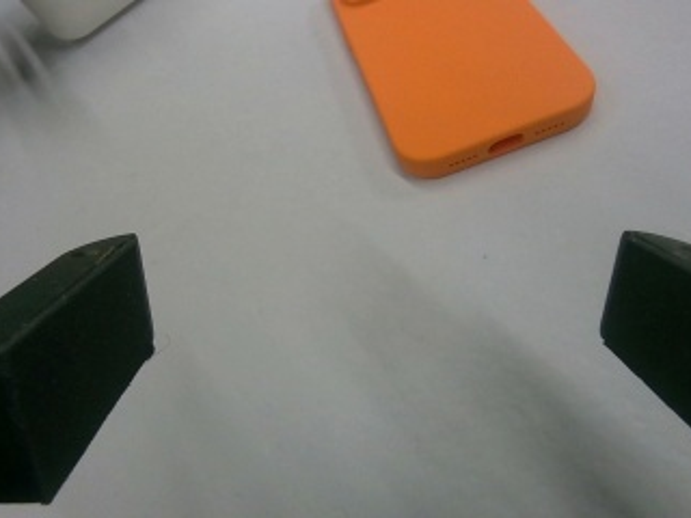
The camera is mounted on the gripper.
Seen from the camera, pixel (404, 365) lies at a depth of 5.5 in.
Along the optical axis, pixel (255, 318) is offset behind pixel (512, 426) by 1.6 in.
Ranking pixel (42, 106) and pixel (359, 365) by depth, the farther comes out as pixel (42, 106).
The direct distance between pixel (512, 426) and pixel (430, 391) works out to 0.9 in.
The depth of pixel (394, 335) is 5.8 in.
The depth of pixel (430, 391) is 5.3 in.
